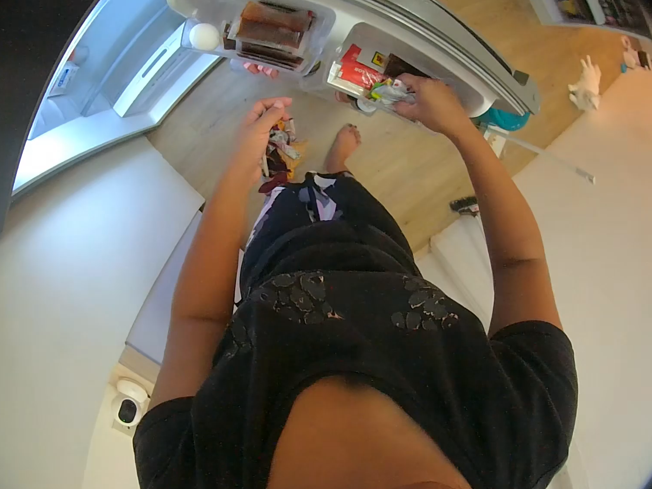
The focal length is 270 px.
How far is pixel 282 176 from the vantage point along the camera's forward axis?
1.174ft

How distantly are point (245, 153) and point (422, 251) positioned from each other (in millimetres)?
1319

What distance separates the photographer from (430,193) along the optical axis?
1331 mm

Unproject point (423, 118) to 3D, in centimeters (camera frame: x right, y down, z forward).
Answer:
(13.3, -16.9, 31.4)

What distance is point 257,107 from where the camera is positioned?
12.46 inches

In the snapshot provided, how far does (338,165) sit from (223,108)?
0.558m

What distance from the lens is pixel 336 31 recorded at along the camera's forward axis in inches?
9.28

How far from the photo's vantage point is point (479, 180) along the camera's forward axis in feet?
0.985

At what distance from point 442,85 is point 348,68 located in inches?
5.96

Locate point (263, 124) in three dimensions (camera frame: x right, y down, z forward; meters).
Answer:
(-0.077, -0.151, 0.305)

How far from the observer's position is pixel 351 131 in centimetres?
104.8

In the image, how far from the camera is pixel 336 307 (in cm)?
19.5

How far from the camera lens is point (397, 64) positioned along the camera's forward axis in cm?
34.7

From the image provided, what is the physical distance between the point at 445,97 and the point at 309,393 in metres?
0.364

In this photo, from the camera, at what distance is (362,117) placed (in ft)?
3.527

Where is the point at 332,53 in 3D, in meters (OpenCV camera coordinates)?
(0.013, -0.274, 0.310)
